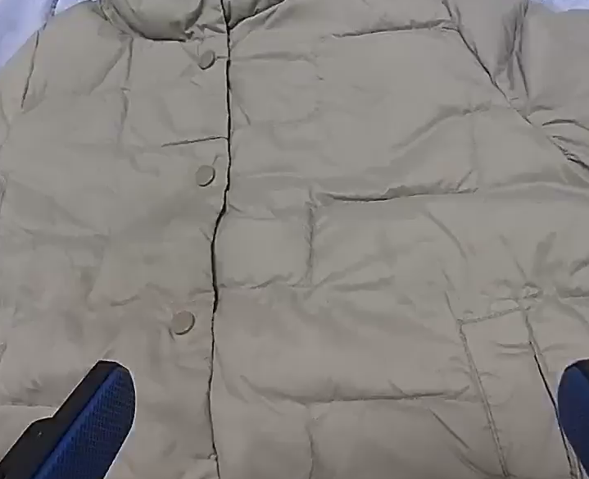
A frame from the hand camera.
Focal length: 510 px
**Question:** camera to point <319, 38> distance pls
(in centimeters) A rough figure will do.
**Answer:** 35 centimeters.

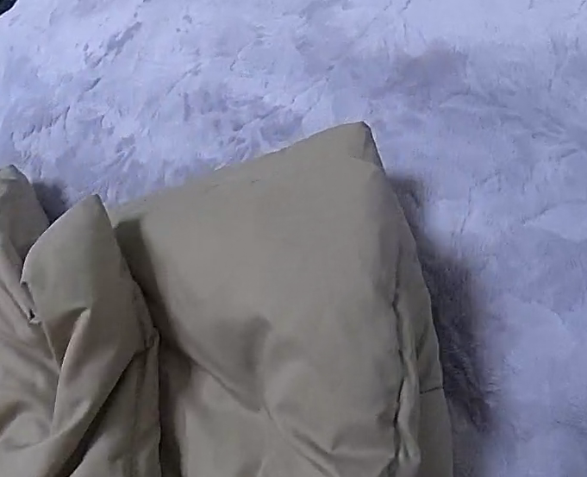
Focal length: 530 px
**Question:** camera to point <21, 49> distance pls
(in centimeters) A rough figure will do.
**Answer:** 46 centimeters.

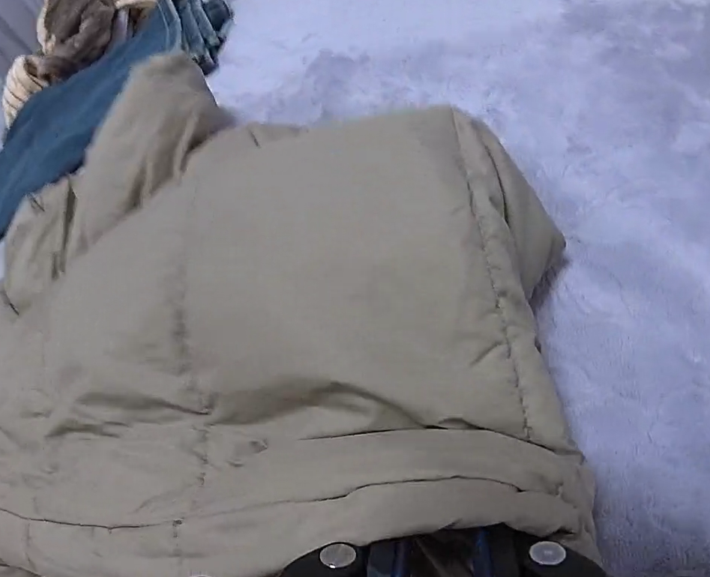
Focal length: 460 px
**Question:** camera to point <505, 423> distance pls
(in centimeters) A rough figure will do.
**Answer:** 10 centimeters.

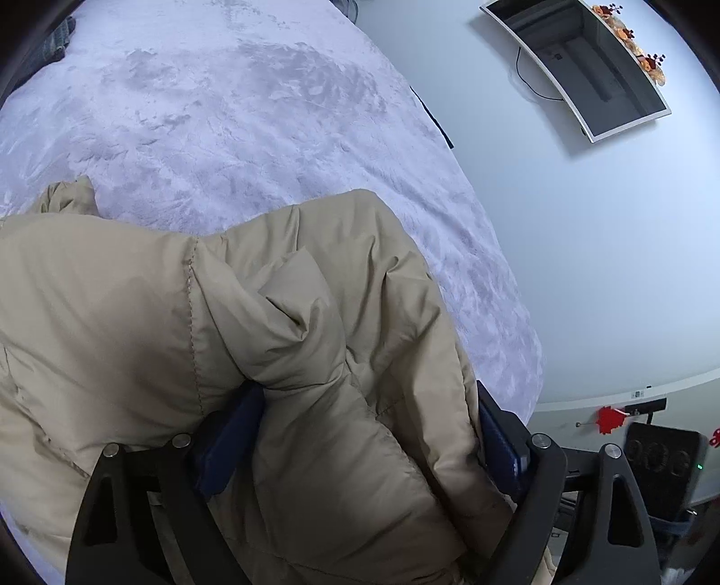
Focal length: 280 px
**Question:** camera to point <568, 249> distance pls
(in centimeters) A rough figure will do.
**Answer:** 95 centimeters.

